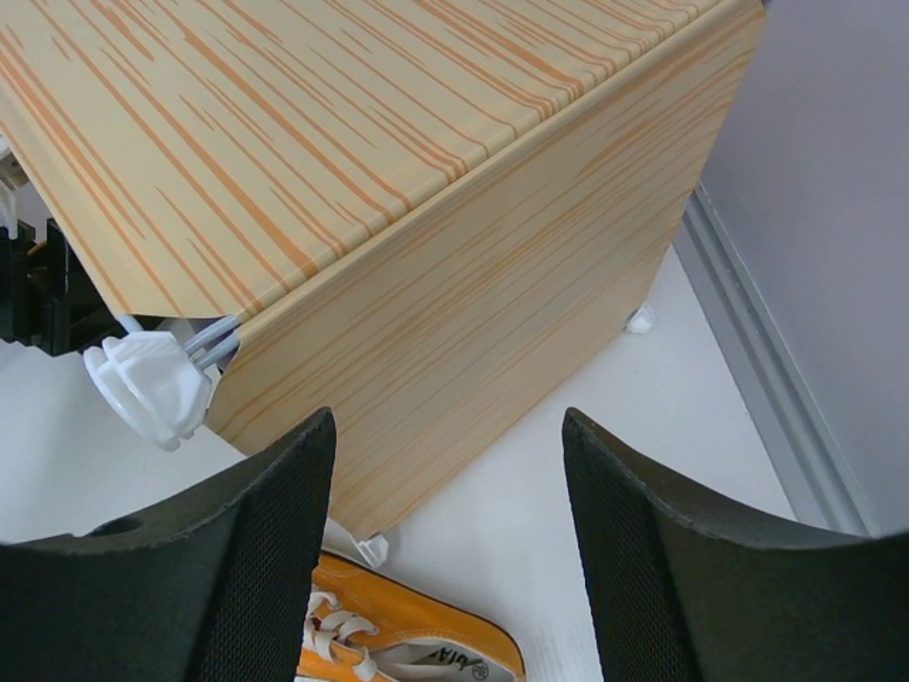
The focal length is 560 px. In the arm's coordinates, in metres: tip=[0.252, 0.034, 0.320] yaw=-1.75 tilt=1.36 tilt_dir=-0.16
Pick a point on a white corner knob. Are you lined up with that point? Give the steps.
White corner knob: at (149, 387)
Going straight down, the gripper lands at: (474, 564)
Error right in the image ~ -0.074 m
Error up in the image ~ 0.005 m
Image right, in the arm's axes = (cos(yaw), sin(yaw)) = (cos(-1.75), sin(-1.75)) = (-0.178, -0.984)
Image up, in the arm's axes = (-sin(yaw), cos(yaw)) = (0.984, -0.178)
Move = error right * image right + error up * image up = -0.074 * (-0.178, -0.984) + 0.005 * (0.984, -0.178) = (0.018, 0.072) m
Goal = tip + move = (0.252, 0.034) + (0.018, 0.072) = (0.270, 0.106) m
Length of the move = sqrt(0.018**2 + 0.072**2) = 0.074 m
Lined up (within 0.02 m)? 0.074 >= 0.02, so no
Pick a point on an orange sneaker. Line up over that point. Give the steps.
Orange sneaker: at (412, 647)
Going straight down, the gripper lands at: (474, 564)
Error right in the image ~ -0.042 m
Error up in the image ~ -0.056 m
Image right, in the arm's axes = (cos(yaw), sin(yaw)) = (cos(-1.75), sin(-1.75)) = (-0.178, -0.984)
Image up, in the arm's axes = (-sin(yaw), cos(yaw)) = (0.984, -0.178)
Move = error right * image right + error up * image up = -0.042 * (-0.178, -0.984) + (-0.056) * (0.984, -0.178) = (-0.048, 0.051) m
Goal = tip + move = (0.252, 0.034) + (-0.048, 0.051) = (0.204, 0.085) m
Length of the move = sqrt((-0.048)**2 + 0.051**2) = 0.070 m
Lined up before moving (within 0.02 m)? 0.070 >= 0.02, so no
